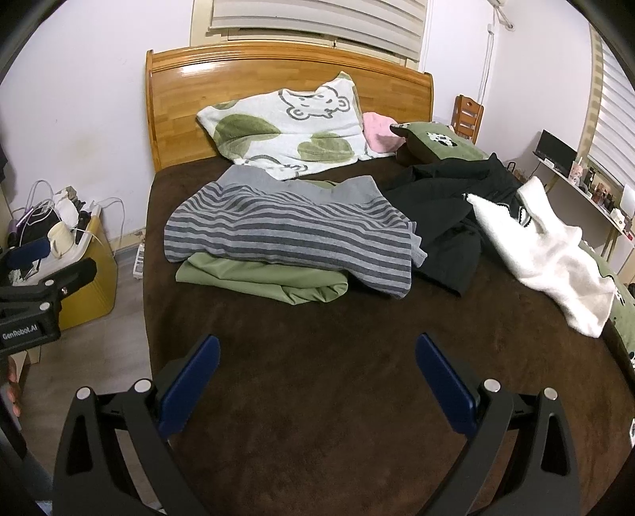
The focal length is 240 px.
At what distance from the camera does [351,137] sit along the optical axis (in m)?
0.908

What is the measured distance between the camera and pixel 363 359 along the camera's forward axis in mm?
321

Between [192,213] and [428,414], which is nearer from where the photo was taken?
[428,414]

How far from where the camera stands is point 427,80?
1.024m

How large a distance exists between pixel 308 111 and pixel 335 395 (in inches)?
35.43

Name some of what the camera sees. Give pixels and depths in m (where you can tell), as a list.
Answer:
- folded green garment (262,280): 0.365 m
- folded grey striped garment (294,234): 0.326 m
- shelf (587,195)
- bear-print blanket (286,127): 0.772 m
- brown bed (337,397): 0.276 m
- white fleece garment (544,254)

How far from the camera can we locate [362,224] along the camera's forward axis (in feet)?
1.199

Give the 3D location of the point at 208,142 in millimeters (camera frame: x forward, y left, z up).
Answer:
(758, 394, 447)

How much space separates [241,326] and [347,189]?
1.067 feet

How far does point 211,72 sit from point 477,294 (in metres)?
1.043

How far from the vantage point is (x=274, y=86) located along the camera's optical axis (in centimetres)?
74.9

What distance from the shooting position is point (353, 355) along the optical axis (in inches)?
12.81

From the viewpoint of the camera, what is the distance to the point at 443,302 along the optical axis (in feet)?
1.358

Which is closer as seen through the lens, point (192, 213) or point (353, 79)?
point (192, 213)

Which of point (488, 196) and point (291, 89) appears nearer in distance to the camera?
point (488, 196)

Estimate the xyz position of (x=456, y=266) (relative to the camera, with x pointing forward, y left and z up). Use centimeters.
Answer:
(44.7, -29.1, -0.6)

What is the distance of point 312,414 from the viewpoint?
256 mm

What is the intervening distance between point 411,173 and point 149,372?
41.90 inches
